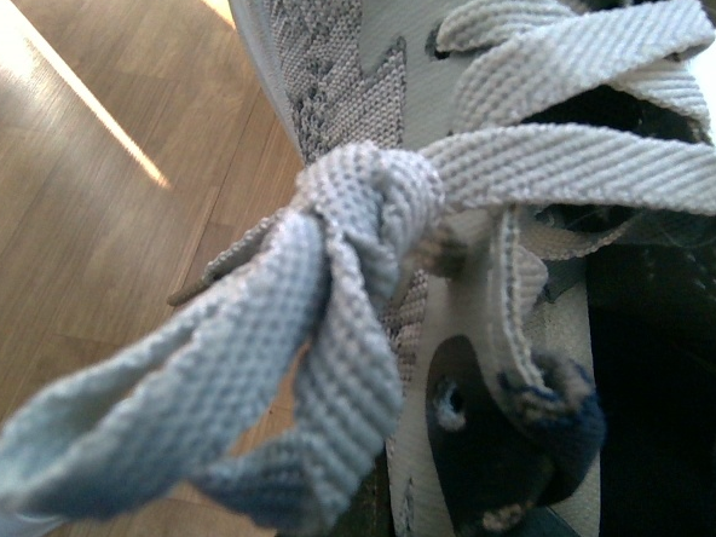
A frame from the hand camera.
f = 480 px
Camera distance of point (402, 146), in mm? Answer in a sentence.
The camera is 79 mm from point (402, 146).

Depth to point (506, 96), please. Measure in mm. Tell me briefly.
Depth: 65 mm.

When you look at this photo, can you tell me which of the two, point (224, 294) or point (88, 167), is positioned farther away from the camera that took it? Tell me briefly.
point (88, 167)

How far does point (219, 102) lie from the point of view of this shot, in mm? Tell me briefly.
Depth: 690 mm.

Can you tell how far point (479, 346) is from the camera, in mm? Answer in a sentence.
Point (479, 346) sits about 65 mm away.

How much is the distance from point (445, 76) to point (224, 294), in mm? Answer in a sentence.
They're about 48 mm apart.

